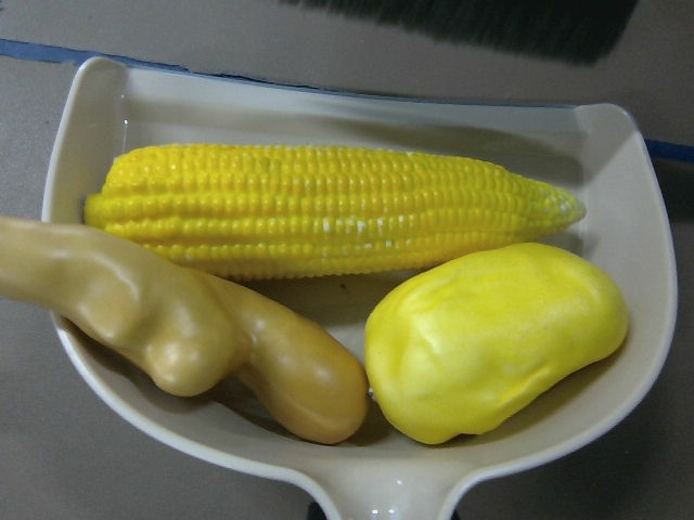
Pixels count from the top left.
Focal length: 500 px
Work out how far the corn near (326, 207) is from the camera's viewpoint. (in cm)
17 centimeters

how far between pixel (385, 322) and the corn near (326, 207)
(in cm)
4 centimeters

How far is pixel (129, 233) away from pixel (547, 296), in cm?
14 centimeters

